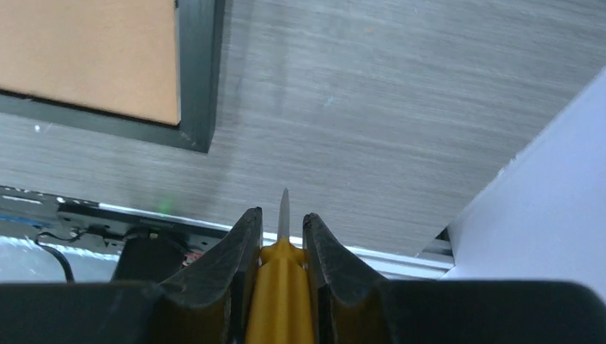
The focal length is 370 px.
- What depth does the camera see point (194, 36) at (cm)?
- 18.3 cm
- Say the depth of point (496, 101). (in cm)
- 23.1 cm
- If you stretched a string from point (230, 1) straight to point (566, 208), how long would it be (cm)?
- 24.0 cm
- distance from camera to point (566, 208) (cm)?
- 24.2 cm
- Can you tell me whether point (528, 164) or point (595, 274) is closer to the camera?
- point (595, 274)
